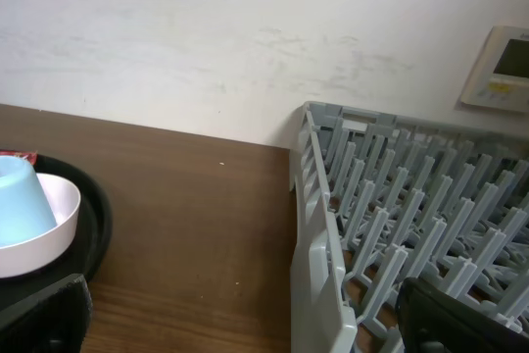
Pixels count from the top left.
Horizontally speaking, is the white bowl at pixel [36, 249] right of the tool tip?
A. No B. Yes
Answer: A.
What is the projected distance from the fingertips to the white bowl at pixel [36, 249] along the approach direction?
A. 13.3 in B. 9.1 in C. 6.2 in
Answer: C.
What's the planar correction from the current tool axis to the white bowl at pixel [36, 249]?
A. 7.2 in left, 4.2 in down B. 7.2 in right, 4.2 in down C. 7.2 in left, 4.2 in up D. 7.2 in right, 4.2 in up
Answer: A.
